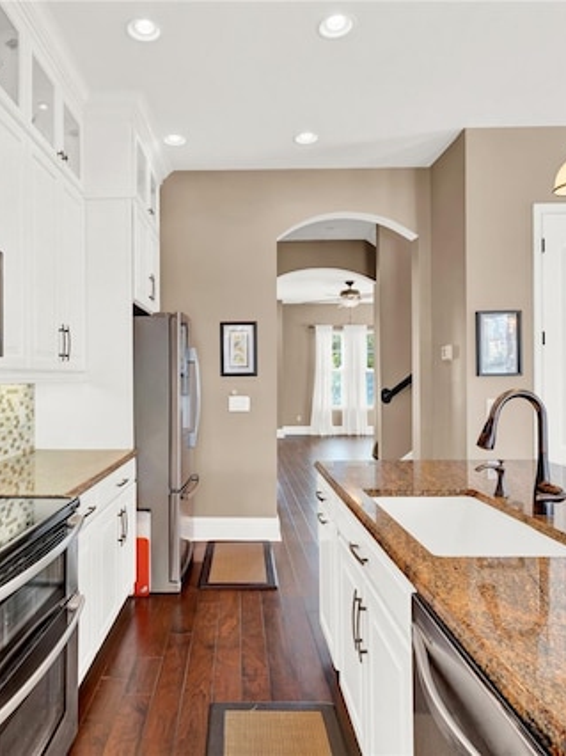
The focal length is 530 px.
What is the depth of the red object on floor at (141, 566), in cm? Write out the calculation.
Edges: (143, 536), (141, 597)
Real span ≈ 36.5 cm
Span in pixels = √((143 - 141)² + (597 - 536)²) = 61 px
Depth = focal length · real span / span in pixels = 530 · 36.5 / 61 = 317.1 cm
